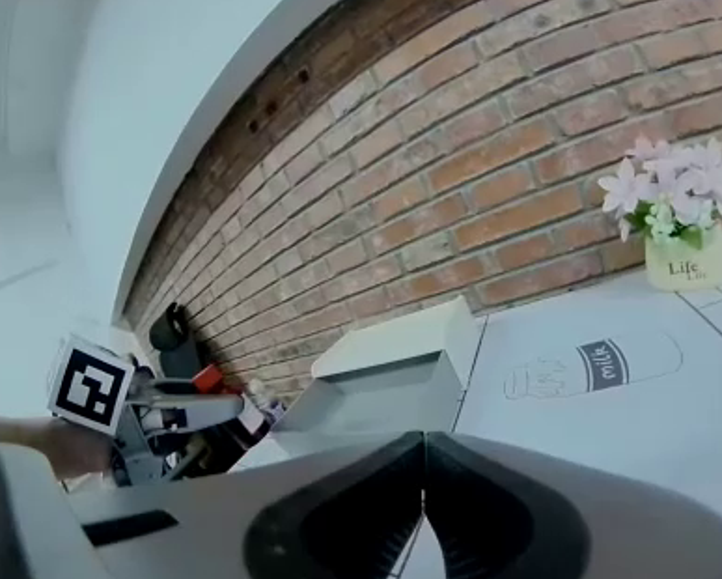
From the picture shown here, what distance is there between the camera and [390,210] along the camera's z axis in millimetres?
552

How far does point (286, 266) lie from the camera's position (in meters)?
0.774

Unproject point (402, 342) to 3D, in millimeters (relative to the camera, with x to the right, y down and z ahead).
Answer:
(57, 76, 394)

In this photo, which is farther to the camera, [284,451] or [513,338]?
[284,451]

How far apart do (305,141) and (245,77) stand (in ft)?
0.674

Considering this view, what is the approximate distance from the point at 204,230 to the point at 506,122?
963 mm

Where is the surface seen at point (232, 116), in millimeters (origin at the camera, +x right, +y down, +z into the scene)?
(-369, -468, 706)

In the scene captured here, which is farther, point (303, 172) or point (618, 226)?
point (303, 172)

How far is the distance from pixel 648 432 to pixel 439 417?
19.3cm

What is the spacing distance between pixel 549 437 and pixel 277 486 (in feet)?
0.776

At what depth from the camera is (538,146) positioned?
37.0cm

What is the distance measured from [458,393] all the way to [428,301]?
0.286m

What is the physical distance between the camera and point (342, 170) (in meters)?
0.583

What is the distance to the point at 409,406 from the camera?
0.355 meters

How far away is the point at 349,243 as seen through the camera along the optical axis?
634 millimetres

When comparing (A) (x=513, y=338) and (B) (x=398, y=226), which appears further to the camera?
(B) (x=398, y=226)

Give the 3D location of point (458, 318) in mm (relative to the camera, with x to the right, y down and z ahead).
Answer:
(139, 42, 387)

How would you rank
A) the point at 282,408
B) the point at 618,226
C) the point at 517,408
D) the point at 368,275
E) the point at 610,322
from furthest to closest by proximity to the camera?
the point at 282,408 > the point at 368,275 > the point at 618,226 > the point at 610,322 > the point at 517,408

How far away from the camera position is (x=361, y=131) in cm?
52.9

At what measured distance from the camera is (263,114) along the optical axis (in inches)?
25.45

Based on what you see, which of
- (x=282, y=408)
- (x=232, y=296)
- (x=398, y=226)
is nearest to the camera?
(x=398, y=226)

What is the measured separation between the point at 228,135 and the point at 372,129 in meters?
0.470

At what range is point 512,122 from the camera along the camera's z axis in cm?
37.9
